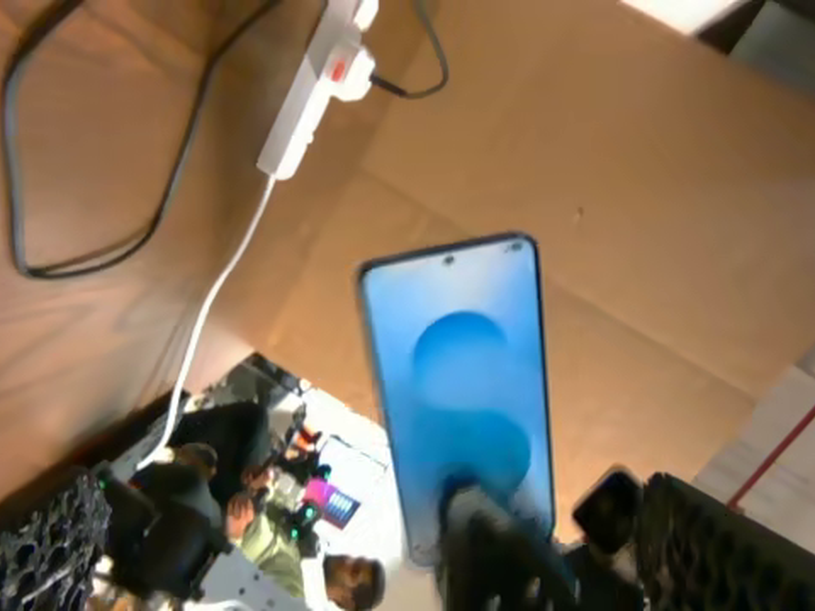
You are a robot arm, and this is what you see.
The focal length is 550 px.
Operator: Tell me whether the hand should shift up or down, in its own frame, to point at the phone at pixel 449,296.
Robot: In the tool frame, pointing straight at the phone at pixel 449,296 requires the gripper to move down.
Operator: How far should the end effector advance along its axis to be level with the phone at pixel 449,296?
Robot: In the gripper's forward direction, the gap from the tips to the phone at pixel 449,296 measures 0.137 metres.
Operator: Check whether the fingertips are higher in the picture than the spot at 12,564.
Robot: Yes.
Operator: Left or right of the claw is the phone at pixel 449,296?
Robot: In the photo, the phone at pixel 449,296 is found to the right of the gripper.
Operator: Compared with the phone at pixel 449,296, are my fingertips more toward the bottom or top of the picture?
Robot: The fingertips are nearer the bottom of the picture than the phone at pixel 449,296.
